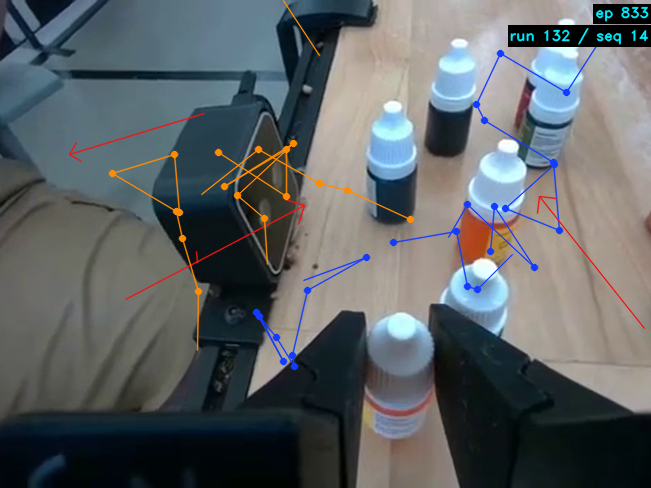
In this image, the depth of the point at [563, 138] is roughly 17.3 cm.
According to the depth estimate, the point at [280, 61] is 190.8 cm from the camera.
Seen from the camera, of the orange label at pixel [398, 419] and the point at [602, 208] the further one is the point at [602, 208].
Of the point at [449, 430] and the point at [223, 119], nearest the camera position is the point at [449, 430].
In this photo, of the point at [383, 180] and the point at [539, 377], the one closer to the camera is the point at [539, 377].
